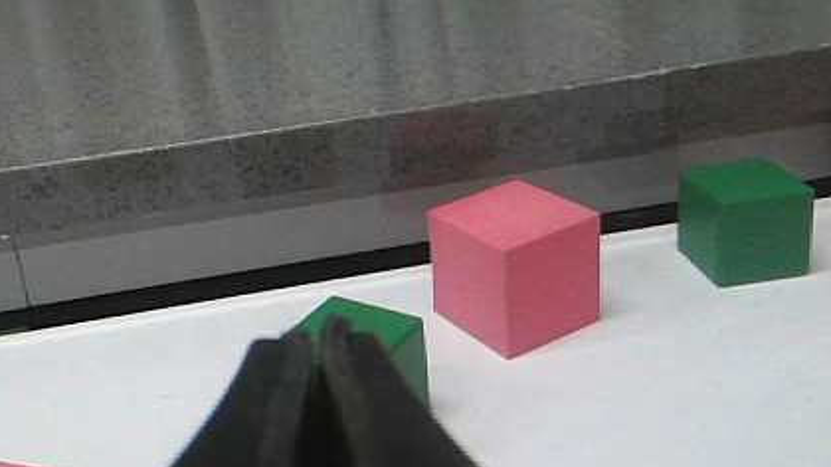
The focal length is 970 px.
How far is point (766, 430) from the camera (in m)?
0.402
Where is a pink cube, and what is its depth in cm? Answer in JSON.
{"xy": [515, 248], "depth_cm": 44.9}
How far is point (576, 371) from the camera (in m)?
0.456
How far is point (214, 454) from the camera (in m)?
0.088
